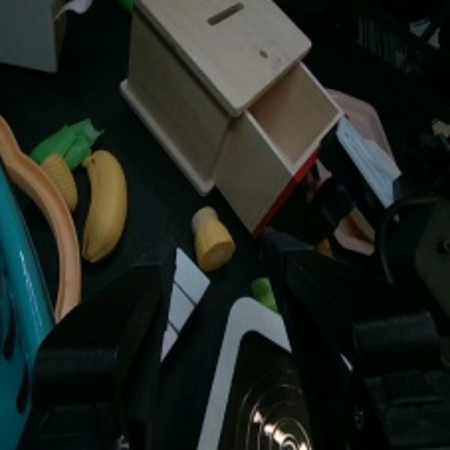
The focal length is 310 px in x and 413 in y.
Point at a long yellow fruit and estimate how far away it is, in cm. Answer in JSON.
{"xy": [108, 215], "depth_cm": 27.3}
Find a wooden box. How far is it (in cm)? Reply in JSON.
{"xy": [217, 72], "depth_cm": 27.0}
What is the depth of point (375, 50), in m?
0.613
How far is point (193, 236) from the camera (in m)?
0.318
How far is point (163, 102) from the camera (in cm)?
32.2
